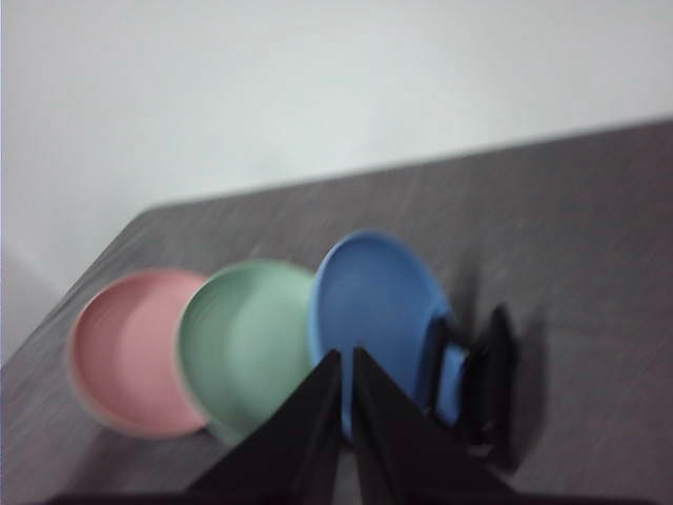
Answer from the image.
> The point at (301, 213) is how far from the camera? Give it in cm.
About 82.7 cm.
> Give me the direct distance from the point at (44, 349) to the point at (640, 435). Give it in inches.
It comes to 34.4 in.
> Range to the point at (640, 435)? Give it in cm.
Roughly 37.3 cm from the viewpoint.
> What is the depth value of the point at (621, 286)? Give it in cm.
The depth is 47.5 cm.
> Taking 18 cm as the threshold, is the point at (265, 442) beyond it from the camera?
no
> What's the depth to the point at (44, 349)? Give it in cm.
Looks like 82.1 cm.
